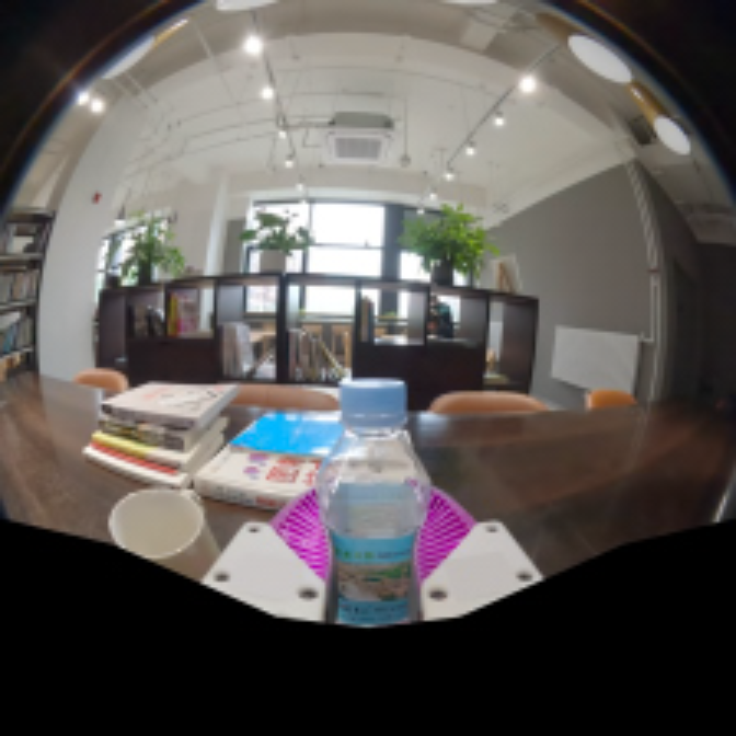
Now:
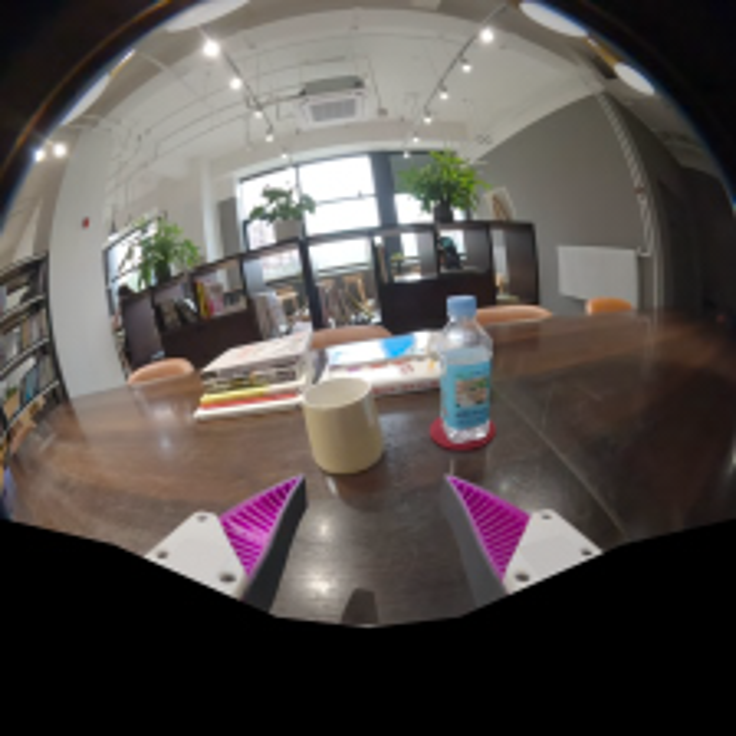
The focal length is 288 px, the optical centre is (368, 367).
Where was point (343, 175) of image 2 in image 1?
[354, 221]
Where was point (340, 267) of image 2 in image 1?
[331, 315]
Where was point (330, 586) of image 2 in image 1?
out of view
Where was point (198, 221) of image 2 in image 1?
[205, 234]
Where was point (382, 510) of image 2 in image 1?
out of view
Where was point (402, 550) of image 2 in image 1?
out of view
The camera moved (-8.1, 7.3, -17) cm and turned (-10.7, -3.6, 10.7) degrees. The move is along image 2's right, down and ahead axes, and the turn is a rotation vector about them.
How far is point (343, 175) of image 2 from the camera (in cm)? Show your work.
Match in image 1: (354, 221)
Lens distortion: too large to triangulate
Estimated depth ≈ 532.3 cm
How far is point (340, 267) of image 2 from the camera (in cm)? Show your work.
Match in image 1: (331, 315)
Lens distortion: small
Corrected for the turn = (331, 315) rotated by (10.7, 3.6, -10.7) degrees = (333, 264)
Disparity in x = 333 − 340 = -7 px, too small to triangulate
Estimated depth ≈ 558.2 cm
